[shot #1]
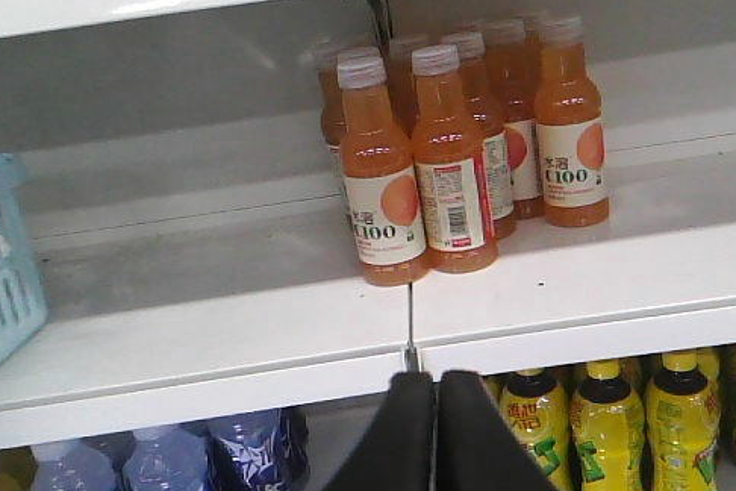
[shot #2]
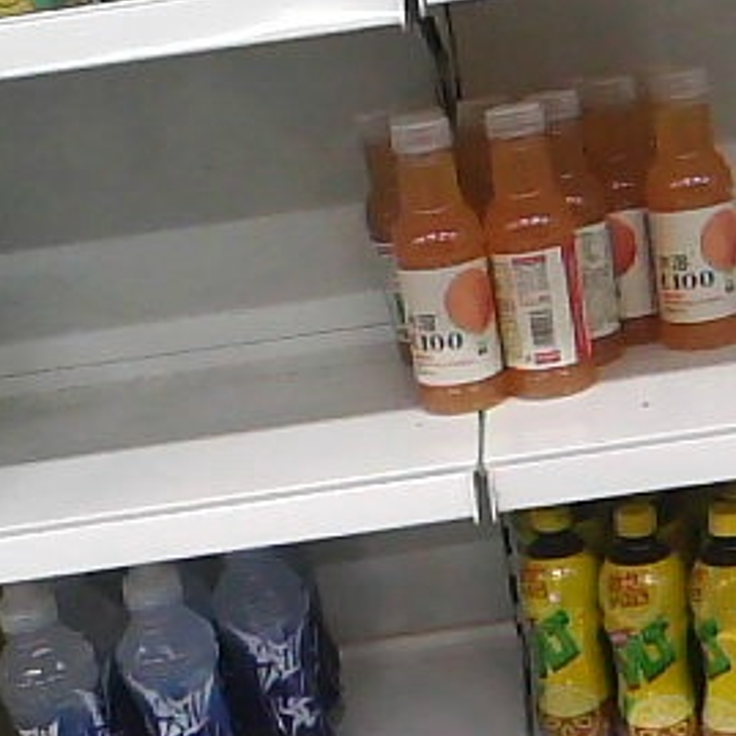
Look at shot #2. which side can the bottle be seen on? right
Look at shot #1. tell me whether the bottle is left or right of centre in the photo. right
